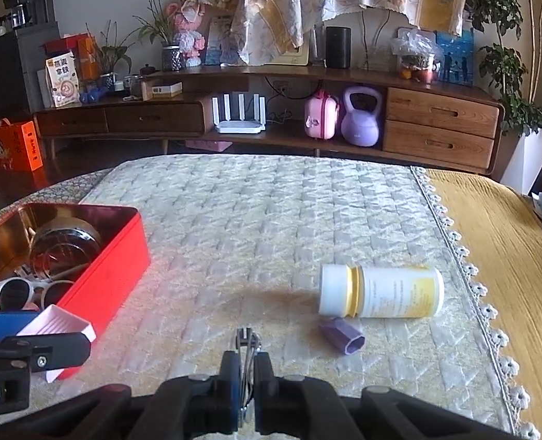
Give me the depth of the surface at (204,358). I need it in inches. The surface at (204,358) appears at a camera distance of 11.4 in.
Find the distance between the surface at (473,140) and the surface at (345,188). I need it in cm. The vector from the surface at (473,140) to the surface at (345,188) has a length of 125.3 cm.
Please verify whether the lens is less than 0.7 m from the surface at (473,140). no
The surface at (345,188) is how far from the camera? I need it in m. The distance between the lens and the surface at (345,188) is 0.565 m.
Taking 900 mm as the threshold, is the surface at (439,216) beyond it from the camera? no
